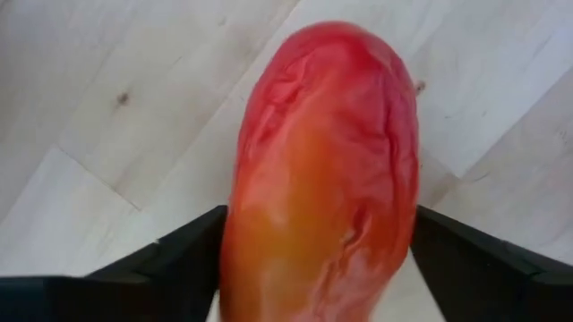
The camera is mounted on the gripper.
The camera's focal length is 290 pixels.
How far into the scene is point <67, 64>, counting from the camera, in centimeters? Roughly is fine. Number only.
12
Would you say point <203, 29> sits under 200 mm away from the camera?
yep
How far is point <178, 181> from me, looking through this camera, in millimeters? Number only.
123
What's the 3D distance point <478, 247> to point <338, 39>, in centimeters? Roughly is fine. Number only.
6
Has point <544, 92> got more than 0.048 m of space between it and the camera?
yep
